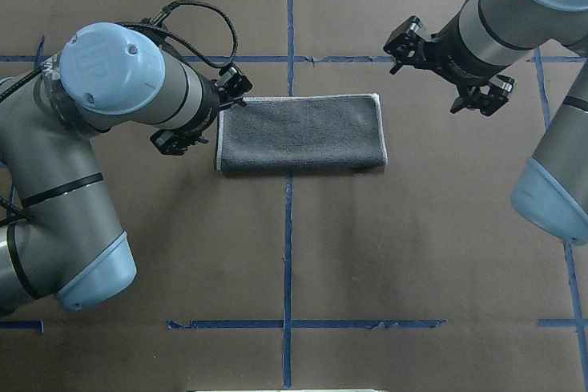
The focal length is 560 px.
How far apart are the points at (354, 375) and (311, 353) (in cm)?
6.3
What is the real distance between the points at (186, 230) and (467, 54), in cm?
46.2
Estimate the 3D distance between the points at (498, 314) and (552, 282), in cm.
9.1
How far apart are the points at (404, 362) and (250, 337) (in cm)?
20.6
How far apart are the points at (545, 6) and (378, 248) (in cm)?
45.0
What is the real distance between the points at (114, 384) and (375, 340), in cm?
34.6
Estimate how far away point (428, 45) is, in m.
0.626
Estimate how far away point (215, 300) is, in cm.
76.6
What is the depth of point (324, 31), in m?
0.919
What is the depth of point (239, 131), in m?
0.846
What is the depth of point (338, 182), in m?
0.825
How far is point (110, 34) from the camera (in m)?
0.467
